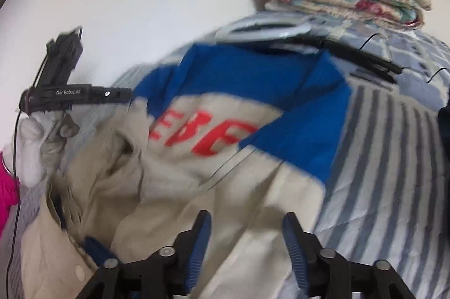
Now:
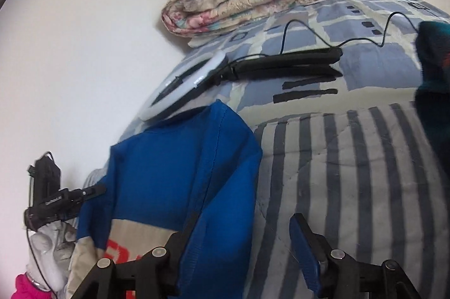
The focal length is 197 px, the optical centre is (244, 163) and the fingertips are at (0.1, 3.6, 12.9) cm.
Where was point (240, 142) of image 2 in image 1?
[338, 80]
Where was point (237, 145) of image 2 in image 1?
[334, 80]
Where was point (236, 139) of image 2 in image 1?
[335, 77]
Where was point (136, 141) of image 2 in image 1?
[219, 52]
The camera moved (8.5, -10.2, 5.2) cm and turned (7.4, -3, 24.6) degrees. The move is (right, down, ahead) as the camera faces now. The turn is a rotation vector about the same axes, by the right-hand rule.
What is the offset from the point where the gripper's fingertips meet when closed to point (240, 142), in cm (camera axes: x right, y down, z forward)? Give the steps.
Same point in image 1: (338, 80)
Lens distortion: too large to triangulate
Depth: about 17.9 cm
Right of the camera = (x - centre x) * depth / focal length = (240 - 244) * 17.9 / 197 = -0.4 cm
Down from the camera = (y - centre y) * depth / focal length = (142 - 163) * 17.9 / 197 = -1.9 cm
From the fingertips = (right, down, depth) - fingertips = (-0.4, -1.9, 17.9) - (0.1, 3.6, 12.9) = (-0.5, -5.5, 5.0) cm
If I closed now, would that point be between the fingertips? no
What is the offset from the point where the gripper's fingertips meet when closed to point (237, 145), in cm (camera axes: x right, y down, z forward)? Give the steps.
Same point in image 1: (334, 80)
Lens distortion: too large to triangulate
Depth: about 17.8 cm
Right of the camera = (x - centre x) * depth / focal length = (237 - 244) * 17.8 / 197 = -0.6 cm
Down from the camera = (y - centre y) * depth / focal length = (145 - 163) * 17.8 / 197 = -1.6 cm
From the fingertips = (right, down, depth) - fingertips = (-0.6, -1.6, 17.8) - (0.1, 3.6, 12.9) = (-0.7, -5.2, 4.9) cm
If I closed now, would that point be between the fingertips? no
